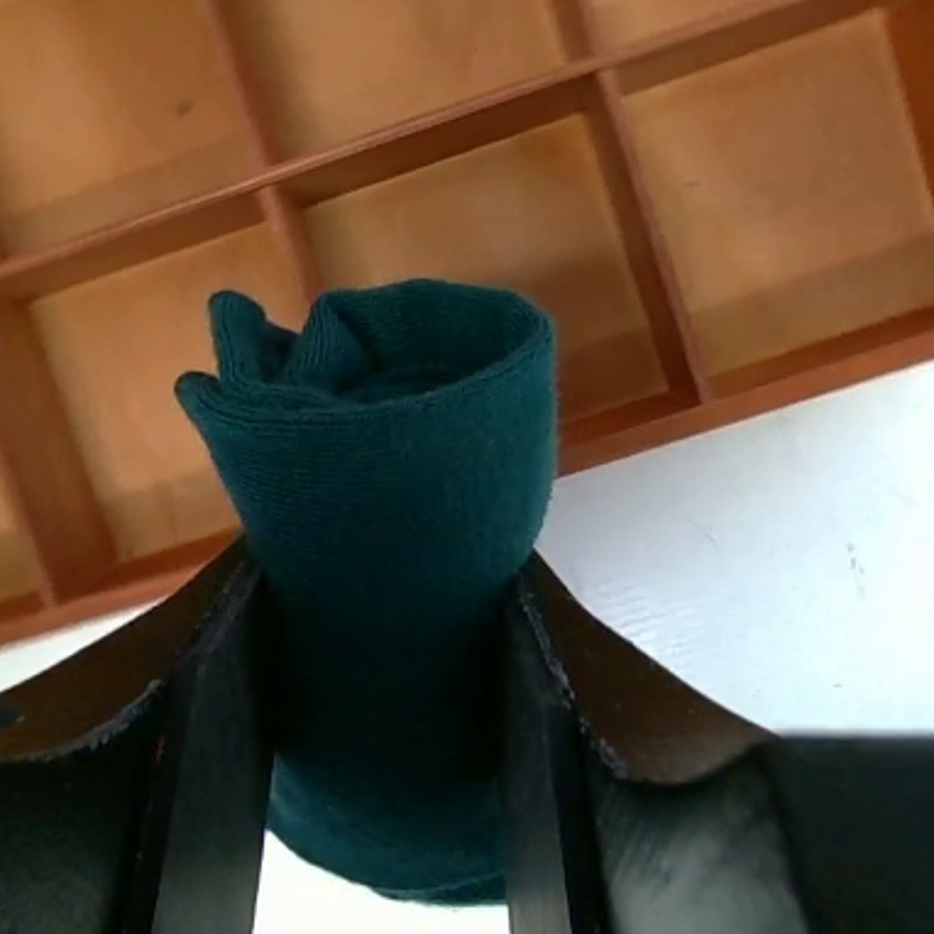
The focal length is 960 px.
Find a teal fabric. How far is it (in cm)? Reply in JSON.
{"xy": [377, 436], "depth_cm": 10.8}
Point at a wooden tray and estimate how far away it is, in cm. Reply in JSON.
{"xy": [693, 94], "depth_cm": 26.0}
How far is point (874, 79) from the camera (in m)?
0.257
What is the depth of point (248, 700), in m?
0.110
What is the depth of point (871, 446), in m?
0.270
